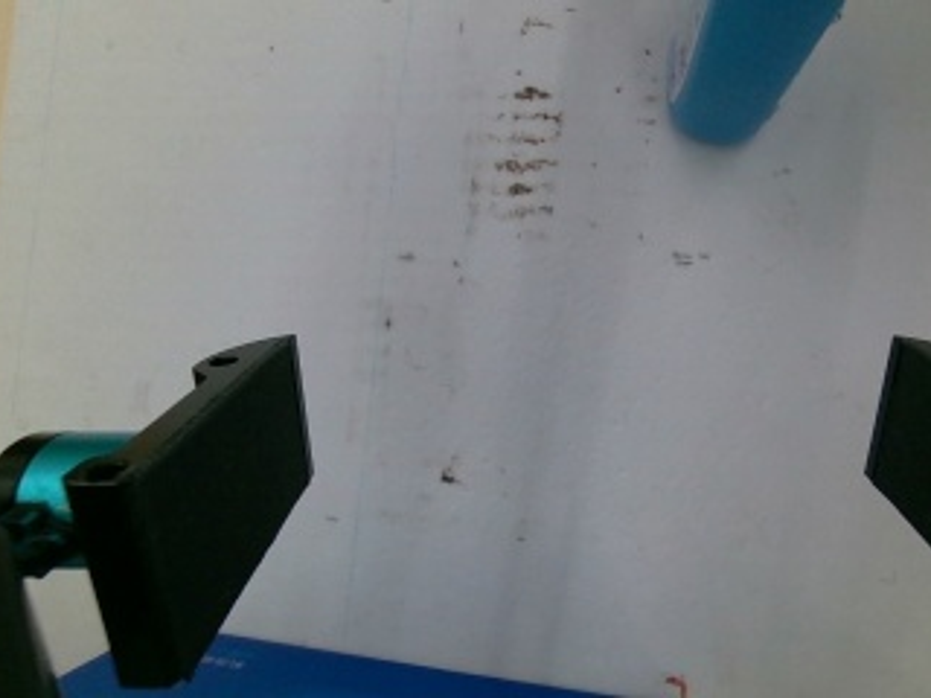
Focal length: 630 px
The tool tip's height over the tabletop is 173mm.
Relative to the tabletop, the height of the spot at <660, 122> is 0mm.
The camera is 287mm above the tabletop.
